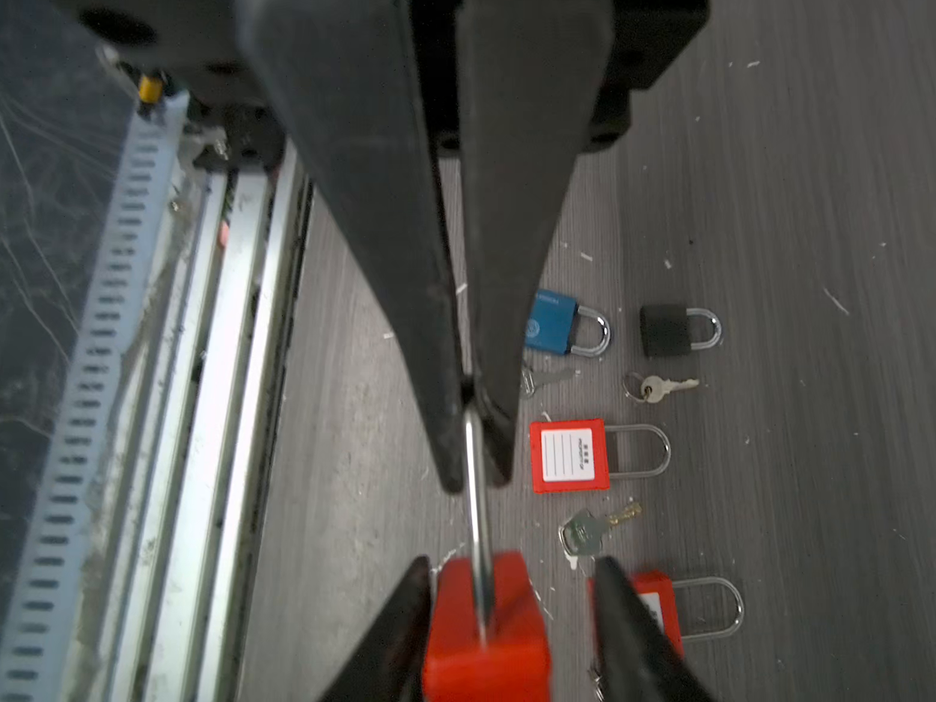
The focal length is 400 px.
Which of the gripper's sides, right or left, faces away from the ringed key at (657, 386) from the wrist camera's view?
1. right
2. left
2
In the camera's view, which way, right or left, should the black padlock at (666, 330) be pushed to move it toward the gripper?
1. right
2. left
2
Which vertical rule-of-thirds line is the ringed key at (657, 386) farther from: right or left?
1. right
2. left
2
